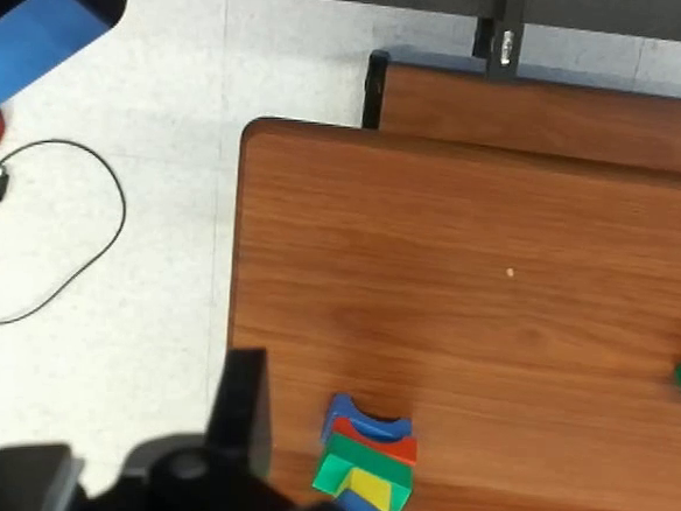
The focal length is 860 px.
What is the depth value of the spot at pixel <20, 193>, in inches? 57.8 inches
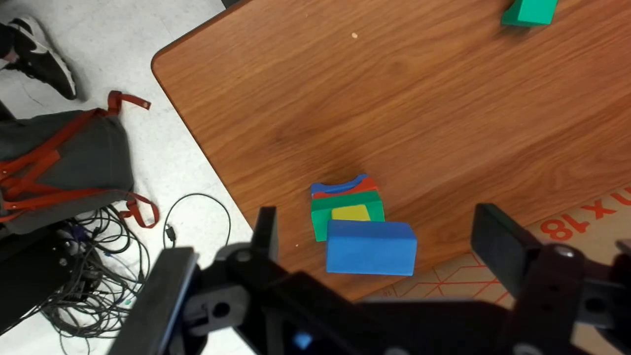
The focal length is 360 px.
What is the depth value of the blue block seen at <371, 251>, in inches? 9.7 inches
